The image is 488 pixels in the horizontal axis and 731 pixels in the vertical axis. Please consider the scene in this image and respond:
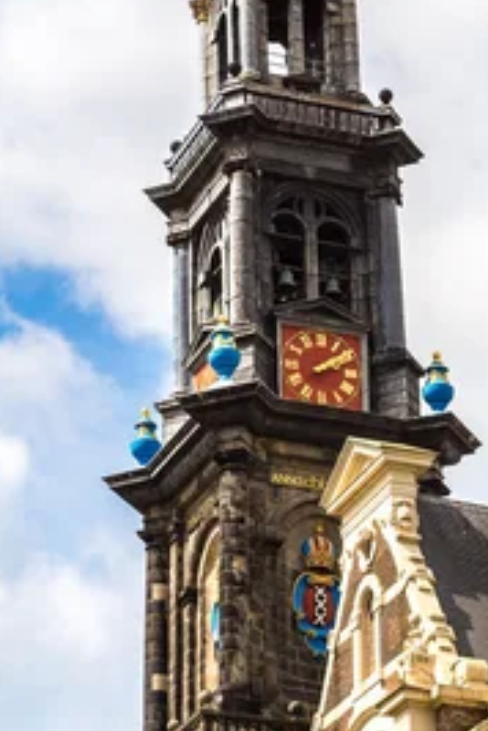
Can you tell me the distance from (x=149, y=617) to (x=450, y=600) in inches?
1302

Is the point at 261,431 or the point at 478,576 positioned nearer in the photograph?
the point at 478,576

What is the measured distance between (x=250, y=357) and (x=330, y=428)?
3066mm

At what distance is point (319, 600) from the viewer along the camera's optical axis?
75.9 metres

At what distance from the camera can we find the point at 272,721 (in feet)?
239

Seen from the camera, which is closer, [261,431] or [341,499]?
[341,499]

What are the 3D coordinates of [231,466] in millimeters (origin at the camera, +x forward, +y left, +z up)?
(76684, 348, -2865)

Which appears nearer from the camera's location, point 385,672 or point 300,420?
point 385,672

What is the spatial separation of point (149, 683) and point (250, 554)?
550 cm

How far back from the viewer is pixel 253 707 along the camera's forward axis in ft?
241

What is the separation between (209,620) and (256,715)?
4.93m

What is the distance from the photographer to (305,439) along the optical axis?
3065 inches

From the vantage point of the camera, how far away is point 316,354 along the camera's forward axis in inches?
3134

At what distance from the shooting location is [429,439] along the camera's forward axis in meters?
78.9

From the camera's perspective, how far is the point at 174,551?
261 ft

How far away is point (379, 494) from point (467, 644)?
140 inches

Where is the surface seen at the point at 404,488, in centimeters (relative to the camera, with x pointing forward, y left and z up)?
(4799, -283, -218)

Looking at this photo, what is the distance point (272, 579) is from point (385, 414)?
6.39 meters

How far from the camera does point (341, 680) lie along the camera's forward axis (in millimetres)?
48049

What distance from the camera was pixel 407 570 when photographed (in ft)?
153

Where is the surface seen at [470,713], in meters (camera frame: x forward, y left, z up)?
(43.94, -3.66, -5.63)
